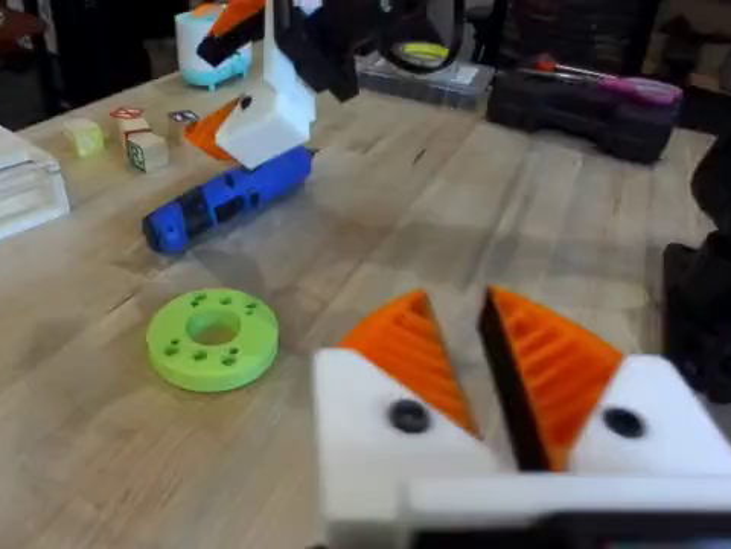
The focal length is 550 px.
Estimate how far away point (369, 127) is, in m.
0.735
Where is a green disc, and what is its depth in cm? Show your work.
Location: (212, 334)
Edges: (146, 340), (277, 340)
Size in pixels = 277 - 146 = 131 px
Real size: about 8.6 cm
Distance from the camera = focal length * real size / size in pixels = 550 * 8.6 / 131 = 36.1 cm
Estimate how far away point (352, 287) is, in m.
0.460
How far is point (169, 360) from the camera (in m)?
0.355
